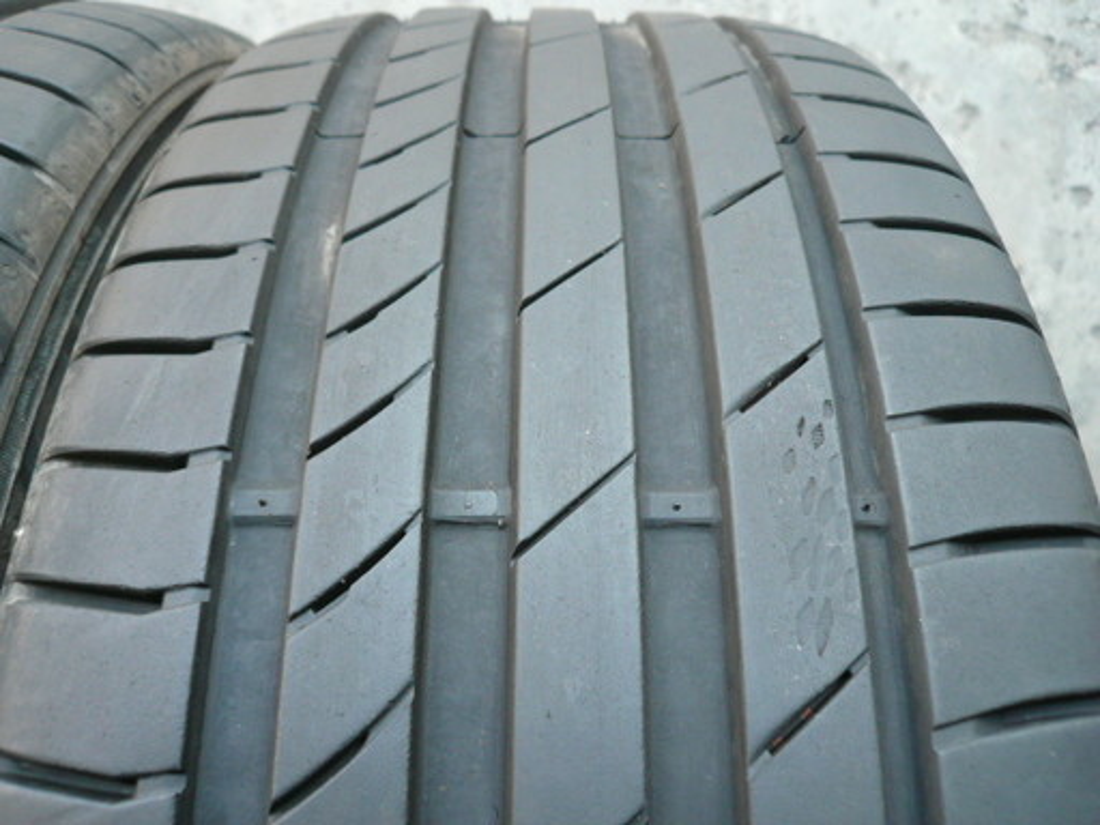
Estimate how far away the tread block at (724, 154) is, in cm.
21.8
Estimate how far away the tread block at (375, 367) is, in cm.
17.7
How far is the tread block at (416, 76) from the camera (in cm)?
24.2
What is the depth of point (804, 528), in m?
0.155
